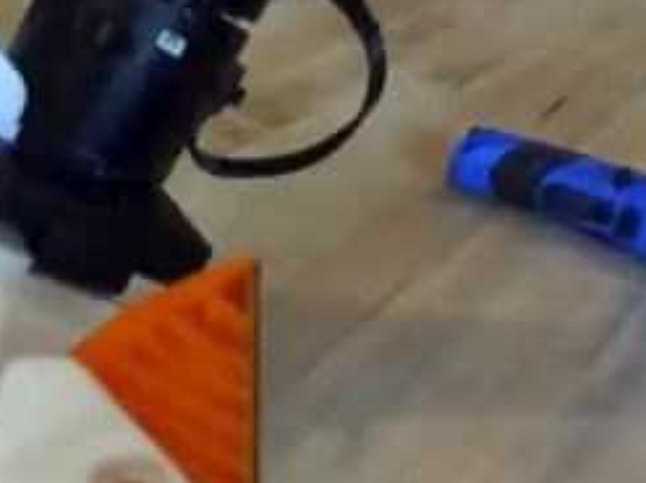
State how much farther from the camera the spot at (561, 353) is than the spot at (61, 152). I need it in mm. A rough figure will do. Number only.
222
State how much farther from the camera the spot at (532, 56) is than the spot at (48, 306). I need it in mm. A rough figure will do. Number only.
504
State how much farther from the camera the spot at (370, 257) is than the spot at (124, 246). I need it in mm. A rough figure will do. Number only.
253
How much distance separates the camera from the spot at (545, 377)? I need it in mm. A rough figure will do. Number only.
451
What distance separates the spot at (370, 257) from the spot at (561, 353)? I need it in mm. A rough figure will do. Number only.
106
